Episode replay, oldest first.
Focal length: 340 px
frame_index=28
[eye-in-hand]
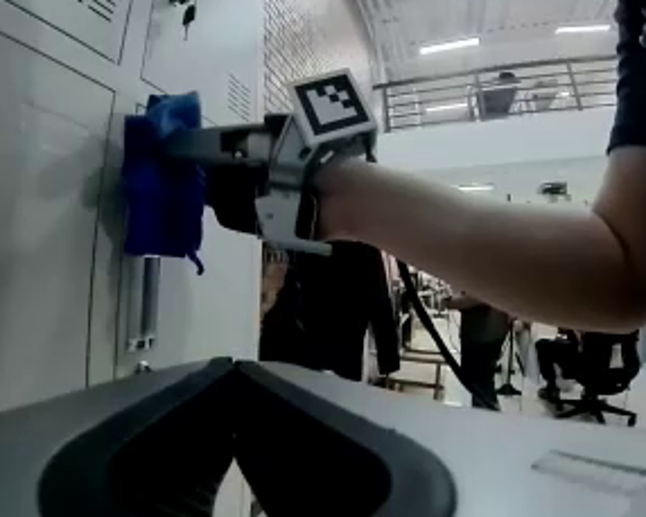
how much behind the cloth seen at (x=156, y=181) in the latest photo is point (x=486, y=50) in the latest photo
178.7 inches

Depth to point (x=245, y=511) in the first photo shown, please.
19.7 inches

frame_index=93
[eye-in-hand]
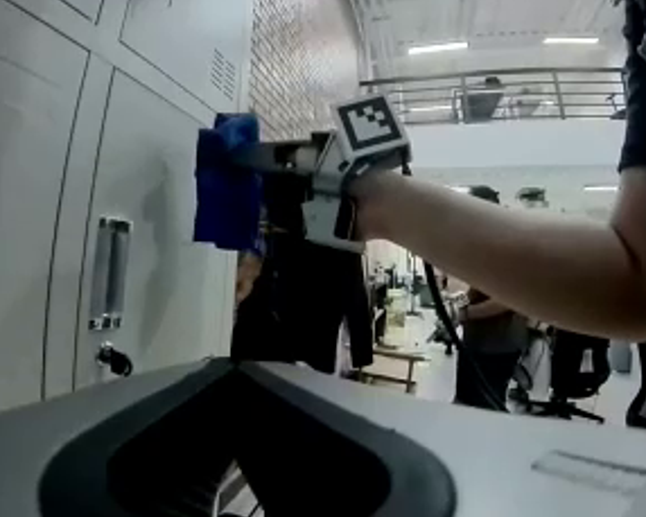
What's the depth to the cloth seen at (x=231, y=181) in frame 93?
14.2 inches

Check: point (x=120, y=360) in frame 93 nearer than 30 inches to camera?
yes

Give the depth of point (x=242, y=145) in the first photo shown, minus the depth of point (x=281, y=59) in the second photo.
-70.3 inches

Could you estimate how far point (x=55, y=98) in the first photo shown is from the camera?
7.7 inches

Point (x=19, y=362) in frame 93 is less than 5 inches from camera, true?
no

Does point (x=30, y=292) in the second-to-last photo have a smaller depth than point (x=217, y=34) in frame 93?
yes

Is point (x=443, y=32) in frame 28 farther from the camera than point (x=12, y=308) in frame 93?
yes

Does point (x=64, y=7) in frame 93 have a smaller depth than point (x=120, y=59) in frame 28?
yes

